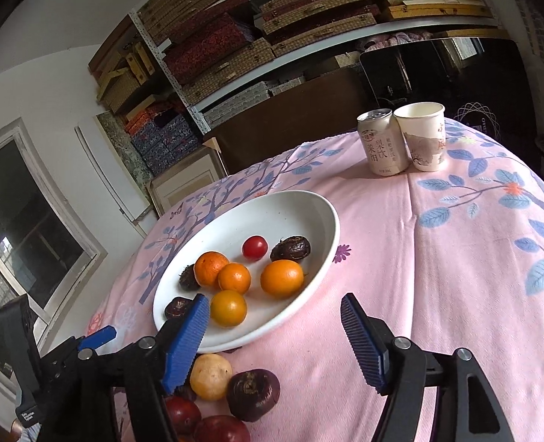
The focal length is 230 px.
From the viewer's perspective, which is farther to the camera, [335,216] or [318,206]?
[318,206]

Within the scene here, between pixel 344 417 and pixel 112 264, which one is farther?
pixel 112 264

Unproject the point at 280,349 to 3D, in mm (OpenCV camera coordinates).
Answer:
(7, 111, 178)

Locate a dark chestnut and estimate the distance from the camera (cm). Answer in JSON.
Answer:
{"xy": [253, 394], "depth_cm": 13.3}

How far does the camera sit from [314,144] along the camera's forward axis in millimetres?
550

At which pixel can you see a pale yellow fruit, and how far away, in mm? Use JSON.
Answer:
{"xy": [210, 375], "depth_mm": 148}

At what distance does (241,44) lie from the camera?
84.7 centimetres

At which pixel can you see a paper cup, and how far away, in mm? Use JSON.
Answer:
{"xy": [423, 135], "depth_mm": 230}

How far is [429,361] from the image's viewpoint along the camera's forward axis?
59 millimetres

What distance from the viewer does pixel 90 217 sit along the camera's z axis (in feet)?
3.617

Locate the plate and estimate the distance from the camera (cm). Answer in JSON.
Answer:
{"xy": [312, 214], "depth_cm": 28.9}

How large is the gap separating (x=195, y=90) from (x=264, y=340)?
50.28 inches

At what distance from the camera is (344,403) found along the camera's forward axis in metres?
0.115

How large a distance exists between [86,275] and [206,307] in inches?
56.49

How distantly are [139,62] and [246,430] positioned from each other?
1752 millimetres

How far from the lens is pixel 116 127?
130.9cm

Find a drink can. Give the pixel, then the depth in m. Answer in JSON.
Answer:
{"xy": [381, 142], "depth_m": 0.276}

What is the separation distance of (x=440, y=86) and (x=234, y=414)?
121.7cm

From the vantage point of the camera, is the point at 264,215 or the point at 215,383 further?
the point at 264,215

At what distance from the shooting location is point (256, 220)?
0.361 metres

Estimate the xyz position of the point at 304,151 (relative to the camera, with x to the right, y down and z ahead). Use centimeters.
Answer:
(7.6, -16.6, 53.1)

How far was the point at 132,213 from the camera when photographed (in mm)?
1386
